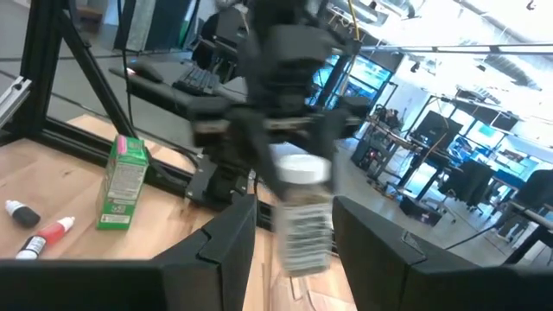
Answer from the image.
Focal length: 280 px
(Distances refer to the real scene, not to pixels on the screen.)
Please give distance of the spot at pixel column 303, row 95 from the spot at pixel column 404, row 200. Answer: 434.0 cm
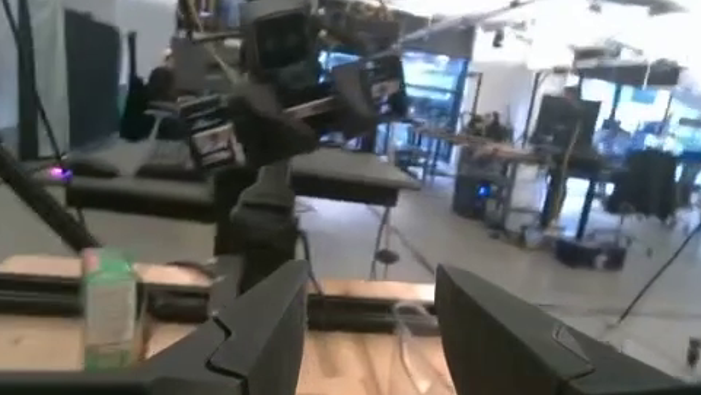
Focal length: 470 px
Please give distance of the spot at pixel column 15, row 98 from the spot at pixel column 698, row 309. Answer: 624.4 cm
